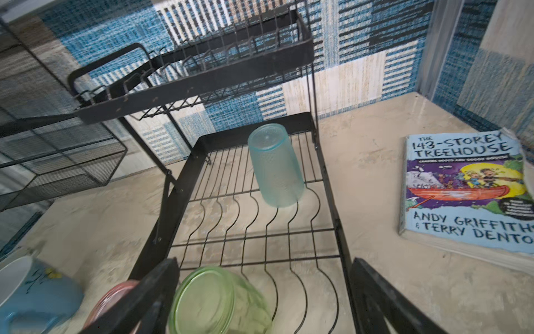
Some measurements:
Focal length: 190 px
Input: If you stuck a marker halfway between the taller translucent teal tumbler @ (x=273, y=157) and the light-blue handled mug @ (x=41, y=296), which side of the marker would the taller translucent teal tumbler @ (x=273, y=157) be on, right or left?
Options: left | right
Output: right
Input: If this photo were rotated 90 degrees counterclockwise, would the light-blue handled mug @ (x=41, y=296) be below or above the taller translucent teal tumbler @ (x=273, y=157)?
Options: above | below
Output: below
